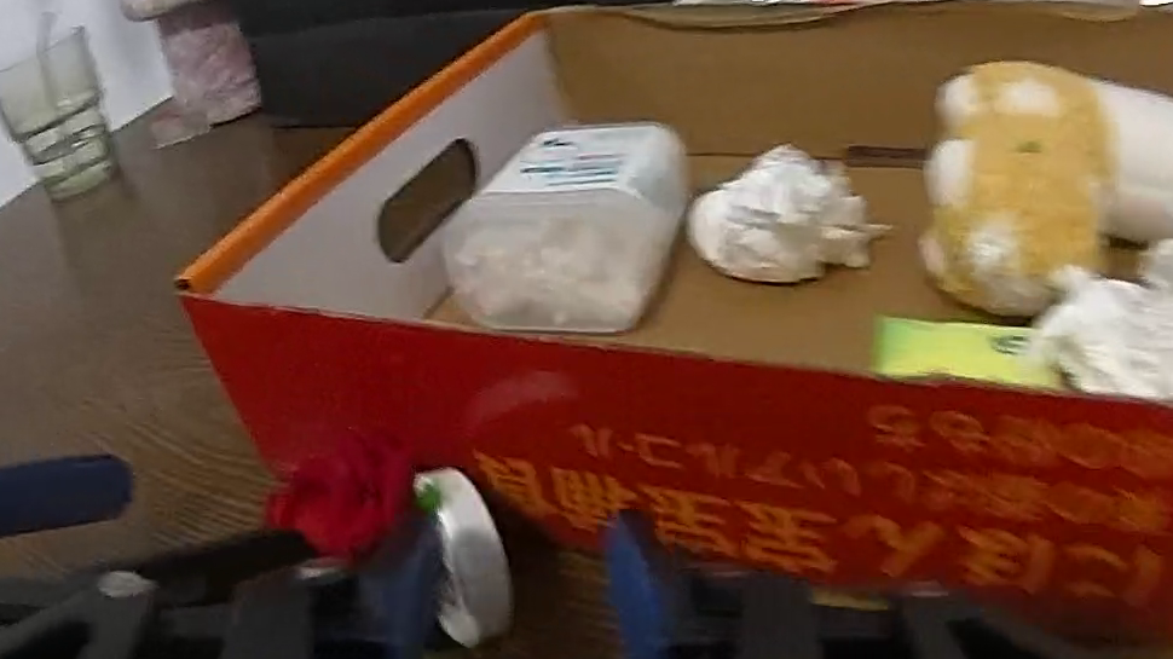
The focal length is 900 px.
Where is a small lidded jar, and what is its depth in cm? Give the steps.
Location: (472, 565)
Edge pixels: (453, 470), (481, 645)
Size in pixels = √((481 - 453)² + (645 - 470)²) = 177 px
Physical size ≈ 3.8 cm
Distance = focal length · physical size / size in pixels = 900 · 3.8 / 177 = 19.3 cm
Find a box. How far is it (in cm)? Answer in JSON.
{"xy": [763, 399], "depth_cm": 15.6}
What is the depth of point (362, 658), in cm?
8.9
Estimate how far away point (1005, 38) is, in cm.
29.0
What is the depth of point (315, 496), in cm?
19.7
